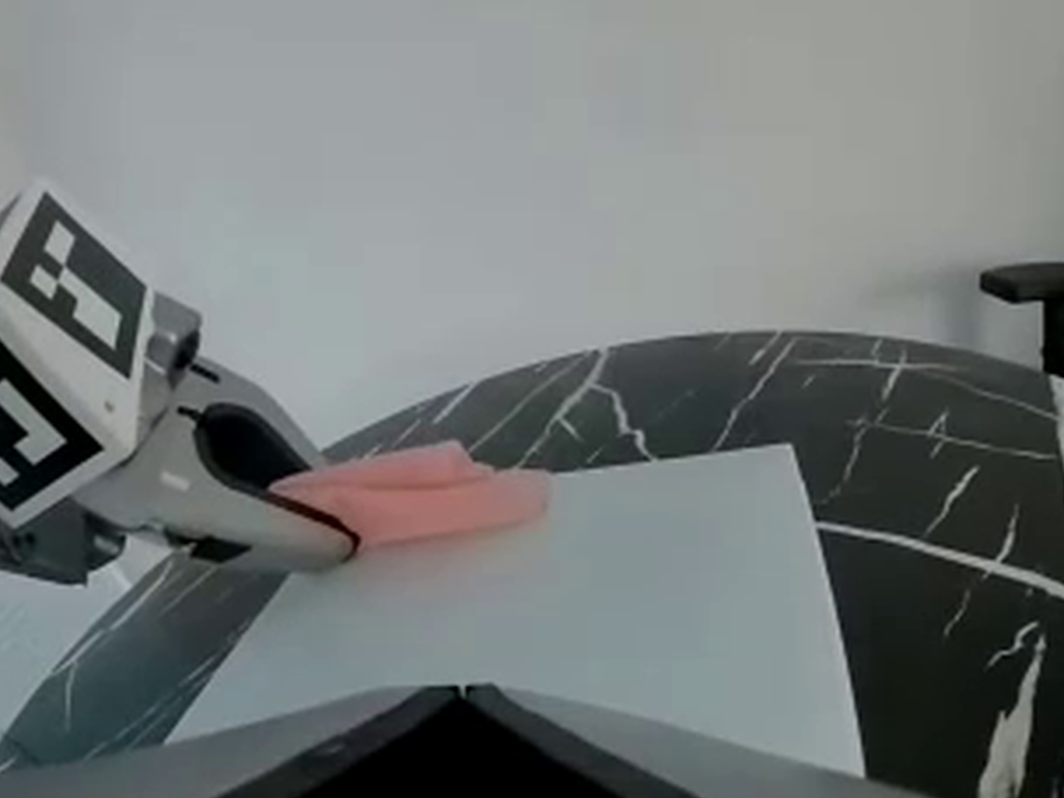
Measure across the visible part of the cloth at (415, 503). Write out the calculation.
Physical size ≈ 4.3 cm
Opposite edges: (406, 449), (421, 539)
Apparent size = √((421 − 406)² + (539 − 449)²) = 91 px
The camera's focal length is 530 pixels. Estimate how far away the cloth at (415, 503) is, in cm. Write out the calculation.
Distance = focal length × physical size / apparent size = 530 × 4.3 / 91 = 25.0 cm
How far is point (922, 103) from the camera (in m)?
0.513
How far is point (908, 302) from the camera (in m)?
0.650
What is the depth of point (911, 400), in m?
0.284
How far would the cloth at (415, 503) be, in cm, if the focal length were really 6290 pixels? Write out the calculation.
Distance = focal length × physical size / apparent size = 6290 × 4.3 / 91 = 297.2 cm
